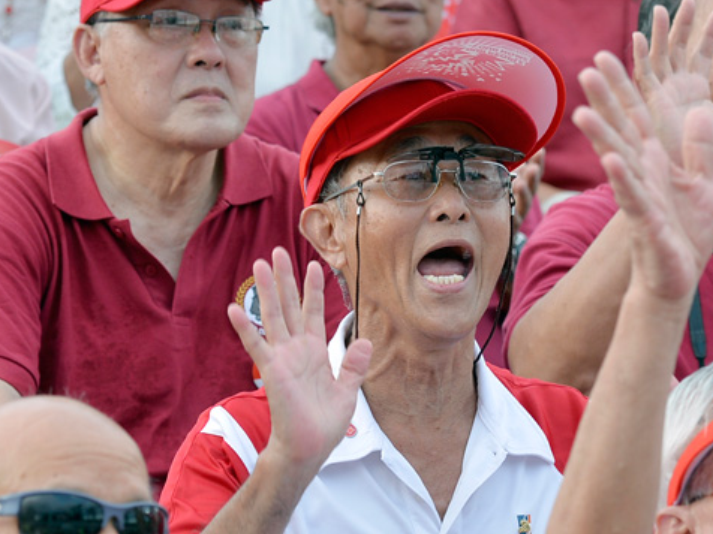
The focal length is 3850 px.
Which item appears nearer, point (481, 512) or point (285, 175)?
point (481, 512)

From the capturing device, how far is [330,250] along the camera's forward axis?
23.5 feet

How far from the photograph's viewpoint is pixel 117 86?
28.7 ft

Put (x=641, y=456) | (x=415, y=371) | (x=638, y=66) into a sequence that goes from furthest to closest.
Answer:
(x=415, y=371), (x=638, y=66), (x=641, y=456)

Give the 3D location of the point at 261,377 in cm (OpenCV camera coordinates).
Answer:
(-15, 17, 597)

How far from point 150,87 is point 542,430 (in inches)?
75.6

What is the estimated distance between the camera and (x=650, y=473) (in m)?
4.69

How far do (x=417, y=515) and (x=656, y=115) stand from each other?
4.10 ft

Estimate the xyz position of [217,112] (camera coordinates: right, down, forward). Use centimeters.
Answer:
(-31, -34, 860)

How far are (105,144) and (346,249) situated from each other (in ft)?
6.28

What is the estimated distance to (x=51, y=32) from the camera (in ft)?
39.1

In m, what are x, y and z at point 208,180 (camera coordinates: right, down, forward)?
(-0.34, -0.20, 8.90)

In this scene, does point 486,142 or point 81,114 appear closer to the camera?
point 486,142

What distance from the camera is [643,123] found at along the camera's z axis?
4.99 metres

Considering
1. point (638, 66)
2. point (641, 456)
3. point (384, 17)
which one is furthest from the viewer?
point (384, 17)

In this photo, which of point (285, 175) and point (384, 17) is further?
point (384, 17)

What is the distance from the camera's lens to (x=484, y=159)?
6991 mm

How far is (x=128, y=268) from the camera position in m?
8.51

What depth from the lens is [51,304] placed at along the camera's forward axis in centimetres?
844

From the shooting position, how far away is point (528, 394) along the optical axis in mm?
7133

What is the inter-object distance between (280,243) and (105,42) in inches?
24.0

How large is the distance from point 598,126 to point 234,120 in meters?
3.97

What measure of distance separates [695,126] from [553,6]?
23.2ft
